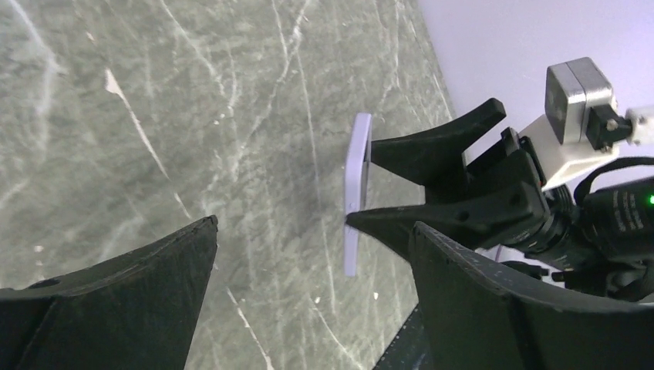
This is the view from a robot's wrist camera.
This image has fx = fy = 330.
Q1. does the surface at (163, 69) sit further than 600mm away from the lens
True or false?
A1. False

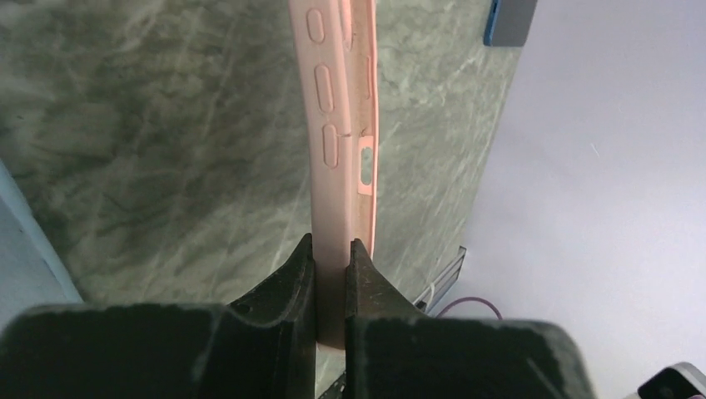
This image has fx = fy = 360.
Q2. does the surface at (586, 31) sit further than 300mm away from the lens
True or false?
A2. True

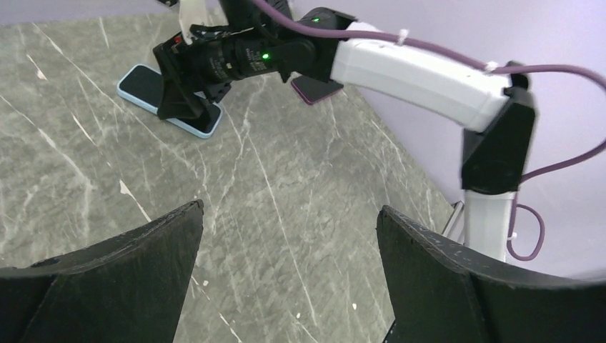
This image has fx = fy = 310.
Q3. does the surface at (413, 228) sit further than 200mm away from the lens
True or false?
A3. False

